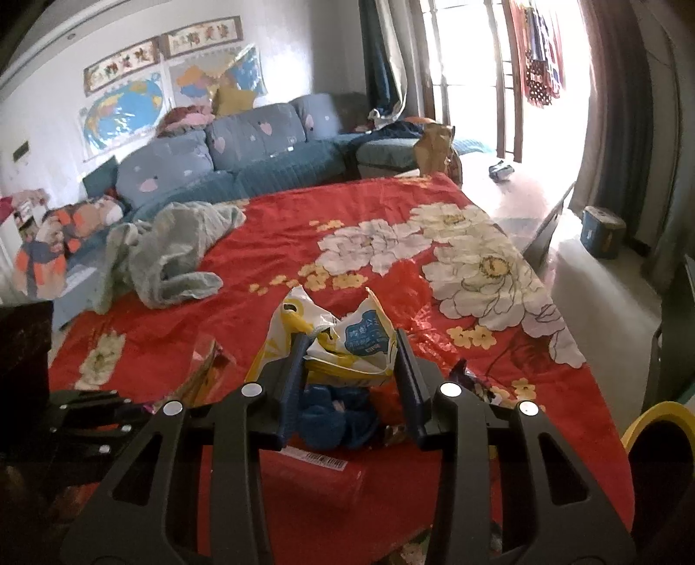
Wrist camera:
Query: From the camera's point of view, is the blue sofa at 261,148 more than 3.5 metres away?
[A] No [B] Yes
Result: A
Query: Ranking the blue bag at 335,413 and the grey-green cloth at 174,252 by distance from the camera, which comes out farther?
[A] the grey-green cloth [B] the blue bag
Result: A
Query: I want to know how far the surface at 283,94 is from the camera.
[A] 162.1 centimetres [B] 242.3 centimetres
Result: B
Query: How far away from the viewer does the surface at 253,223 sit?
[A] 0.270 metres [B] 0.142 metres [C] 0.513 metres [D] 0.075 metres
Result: C
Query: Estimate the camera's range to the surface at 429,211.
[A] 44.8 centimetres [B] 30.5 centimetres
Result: A
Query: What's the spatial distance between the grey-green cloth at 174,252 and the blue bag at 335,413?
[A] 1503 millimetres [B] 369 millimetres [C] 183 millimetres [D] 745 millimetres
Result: B
